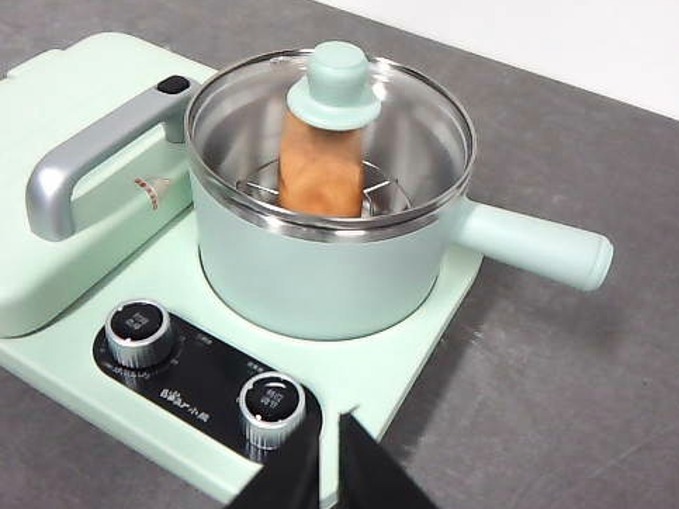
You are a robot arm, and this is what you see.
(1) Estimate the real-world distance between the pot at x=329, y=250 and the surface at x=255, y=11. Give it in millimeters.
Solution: 523
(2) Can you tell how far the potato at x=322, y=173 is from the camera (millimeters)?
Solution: 342
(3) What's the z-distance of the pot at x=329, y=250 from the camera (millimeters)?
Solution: 303
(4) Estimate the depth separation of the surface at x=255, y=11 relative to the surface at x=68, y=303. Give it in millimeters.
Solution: 387
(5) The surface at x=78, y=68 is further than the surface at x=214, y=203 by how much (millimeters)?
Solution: 154
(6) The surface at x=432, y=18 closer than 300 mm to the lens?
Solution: No
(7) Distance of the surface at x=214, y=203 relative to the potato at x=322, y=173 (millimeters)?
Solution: 61
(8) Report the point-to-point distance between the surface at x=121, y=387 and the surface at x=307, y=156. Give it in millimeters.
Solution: 155
